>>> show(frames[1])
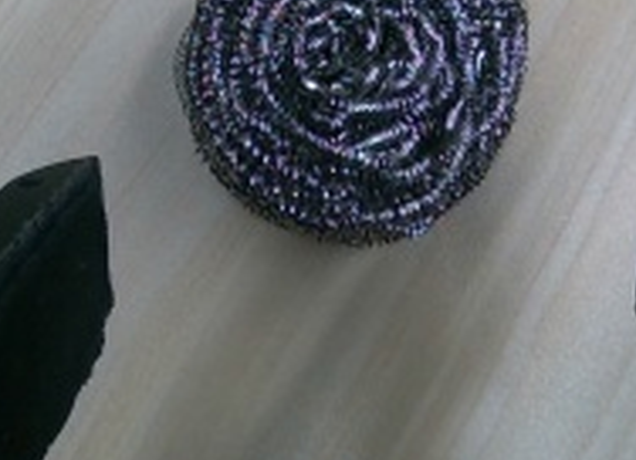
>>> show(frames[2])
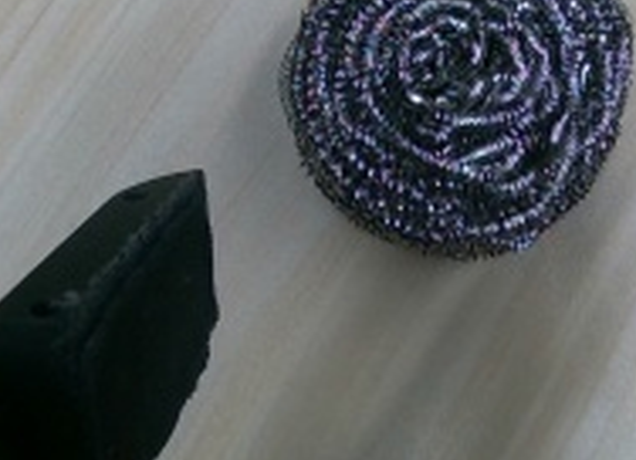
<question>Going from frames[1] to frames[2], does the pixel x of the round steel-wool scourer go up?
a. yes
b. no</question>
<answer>a.</answer>
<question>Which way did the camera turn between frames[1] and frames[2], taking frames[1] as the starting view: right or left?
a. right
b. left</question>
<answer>b.</answer>
